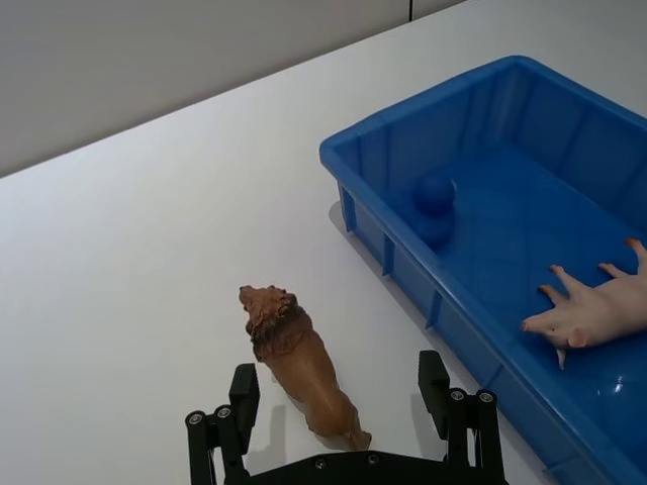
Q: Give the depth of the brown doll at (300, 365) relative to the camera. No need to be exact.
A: about 18 centimetres
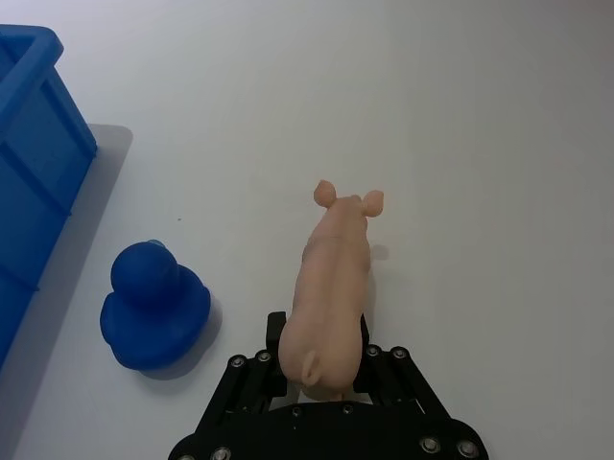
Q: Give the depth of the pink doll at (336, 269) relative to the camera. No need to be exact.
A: about 15 centimetres
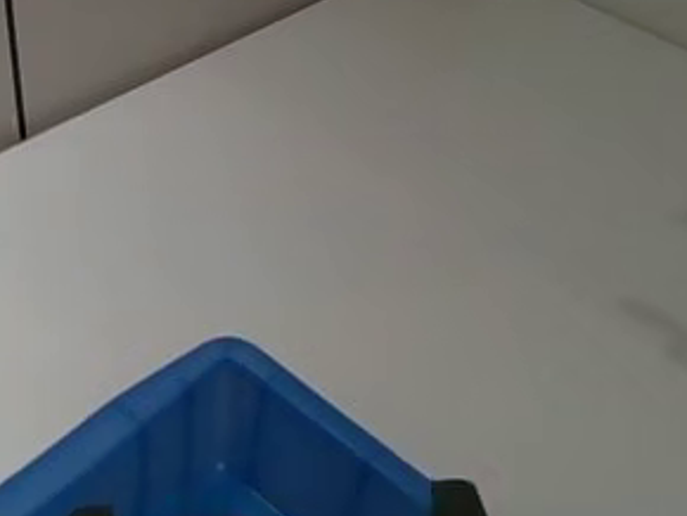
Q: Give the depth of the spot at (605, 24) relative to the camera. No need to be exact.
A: about 72 centimetres
